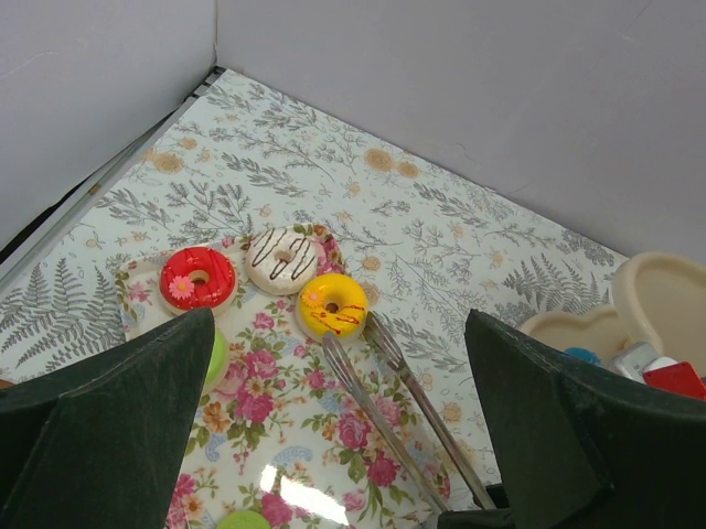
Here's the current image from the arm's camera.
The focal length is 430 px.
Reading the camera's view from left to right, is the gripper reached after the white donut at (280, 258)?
yes
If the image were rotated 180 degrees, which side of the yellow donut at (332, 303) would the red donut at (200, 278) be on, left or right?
right
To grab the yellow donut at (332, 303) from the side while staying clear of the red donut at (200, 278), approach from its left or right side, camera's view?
right
